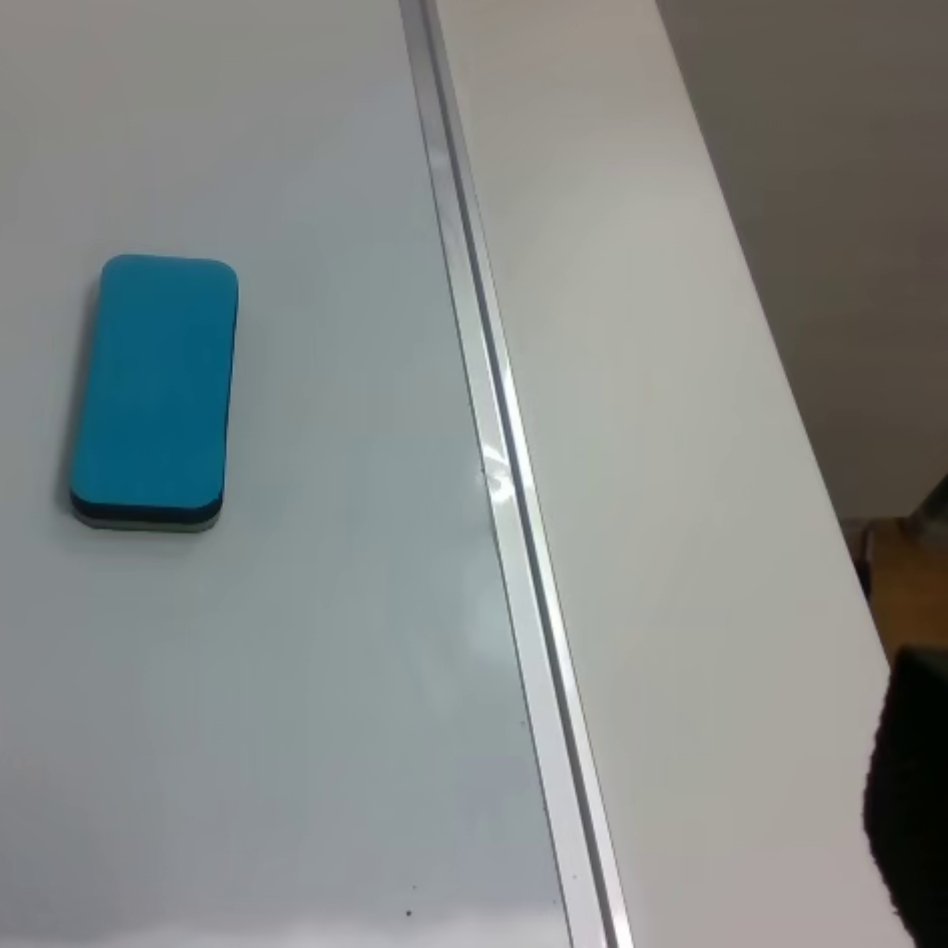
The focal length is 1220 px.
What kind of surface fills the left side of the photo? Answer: It is a smooth, glossy, pale grey-white surface that looks like a whiteboard.
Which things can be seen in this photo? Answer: There is a blue eraser, a whiteboard-like panel with a silvery edge, a plain white surface beside it, and a dark object at the lower right edge.
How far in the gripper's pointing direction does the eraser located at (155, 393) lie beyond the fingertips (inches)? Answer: 12.6
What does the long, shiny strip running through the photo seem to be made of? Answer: It seems to be made of silvery metal, perhaps aluminium.
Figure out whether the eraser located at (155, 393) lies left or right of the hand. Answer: left
